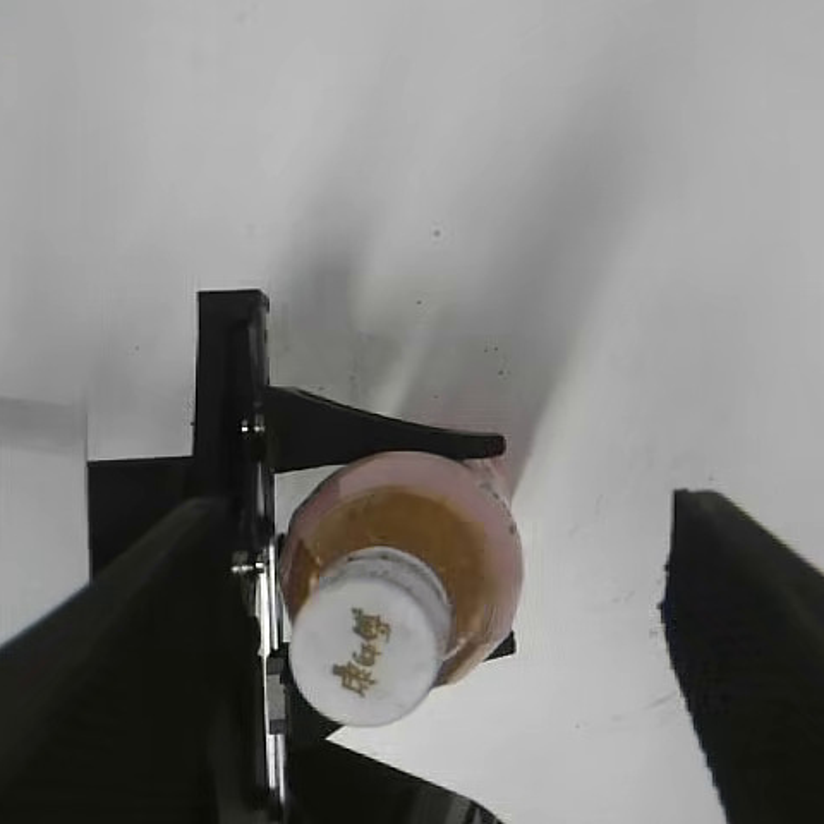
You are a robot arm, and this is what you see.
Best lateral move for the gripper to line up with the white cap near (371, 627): left.
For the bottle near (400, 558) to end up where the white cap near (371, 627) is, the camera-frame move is 0.4 cm to the left, 0.9 cm down and 1.6 cm back.
